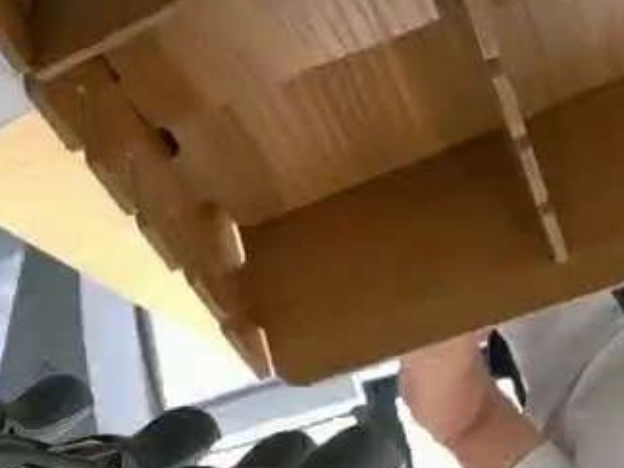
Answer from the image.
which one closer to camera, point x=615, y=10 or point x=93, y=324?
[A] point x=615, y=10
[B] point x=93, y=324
A
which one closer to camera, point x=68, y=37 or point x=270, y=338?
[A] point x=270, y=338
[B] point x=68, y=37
B
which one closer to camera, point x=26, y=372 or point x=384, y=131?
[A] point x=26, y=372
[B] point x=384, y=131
B
